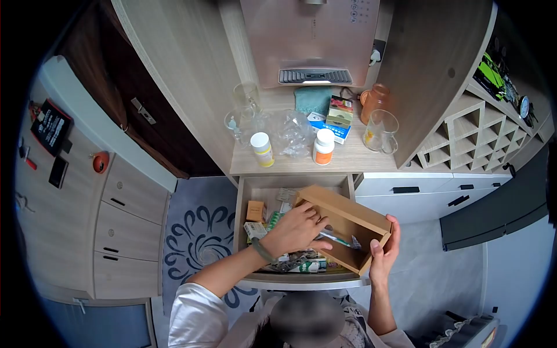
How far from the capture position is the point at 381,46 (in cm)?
39.0

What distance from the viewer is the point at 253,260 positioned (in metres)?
0.30

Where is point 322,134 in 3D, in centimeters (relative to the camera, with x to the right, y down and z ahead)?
(8.1, -11.6, 40.7)

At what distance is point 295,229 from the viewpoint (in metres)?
0.33

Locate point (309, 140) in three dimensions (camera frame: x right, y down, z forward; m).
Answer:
(0.060, -0.121, 0.489)

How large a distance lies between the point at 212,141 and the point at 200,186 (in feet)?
4.90

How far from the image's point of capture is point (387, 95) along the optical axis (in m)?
0.42

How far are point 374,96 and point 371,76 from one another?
0.16 metres

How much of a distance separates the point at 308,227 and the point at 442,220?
5.969 ft

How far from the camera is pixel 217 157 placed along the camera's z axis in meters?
0.44

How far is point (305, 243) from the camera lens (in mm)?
342

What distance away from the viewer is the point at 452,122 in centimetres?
25.6

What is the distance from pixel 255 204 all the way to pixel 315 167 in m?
0.21

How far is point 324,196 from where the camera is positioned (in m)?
0.37

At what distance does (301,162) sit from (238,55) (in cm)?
42.6

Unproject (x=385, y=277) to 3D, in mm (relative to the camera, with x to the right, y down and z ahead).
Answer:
(200, 195, 291)

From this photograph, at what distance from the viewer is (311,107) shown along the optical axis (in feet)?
1.86

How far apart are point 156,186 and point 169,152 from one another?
42.0 cm
